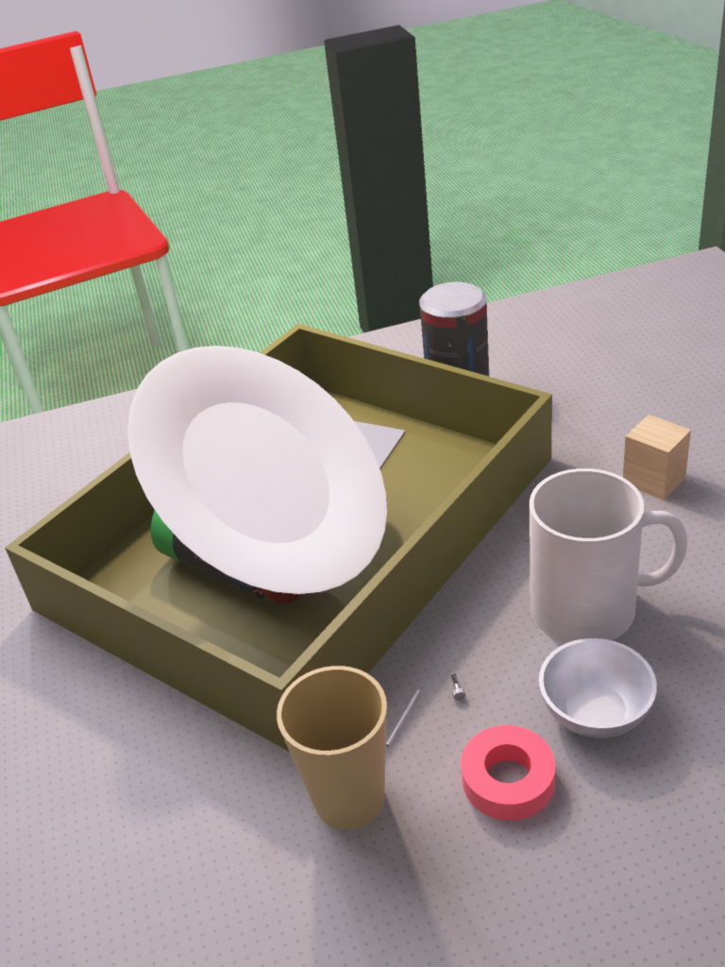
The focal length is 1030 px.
Of pixel 216,752 and the can located at 456,326, the one sitting further away is the can located at 456,326.
The range from the camera to the plate located at 257,469 is 34 inches.
Of pixel 166,262 and pixel 219,478, the one with the larger depth is pixel 166,262.
